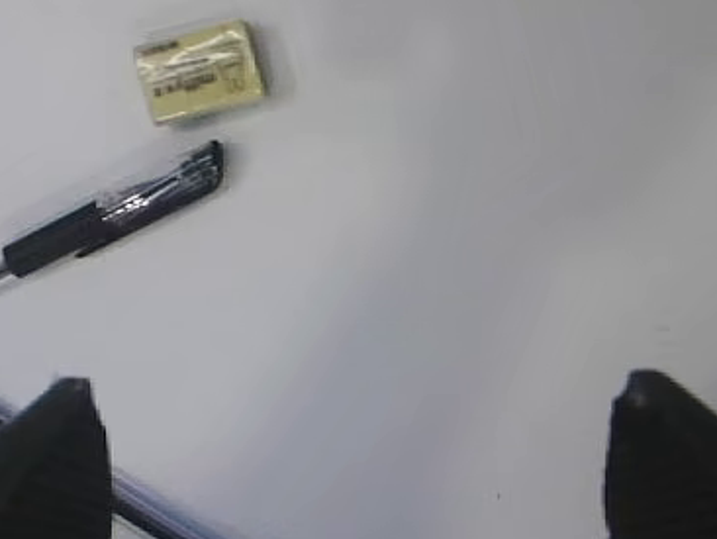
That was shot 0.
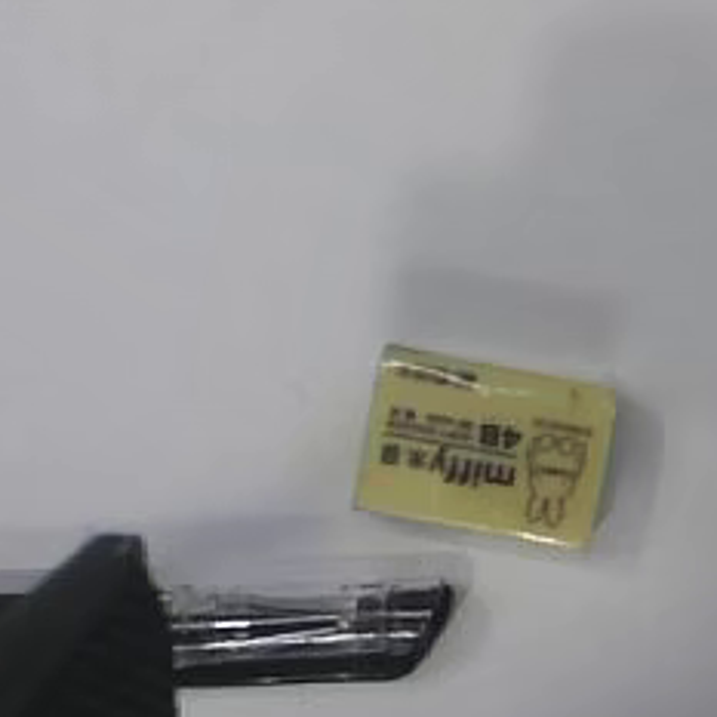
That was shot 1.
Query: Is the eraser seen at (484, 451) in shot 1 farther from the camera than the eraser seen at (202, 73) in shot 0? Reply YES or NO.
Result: NO
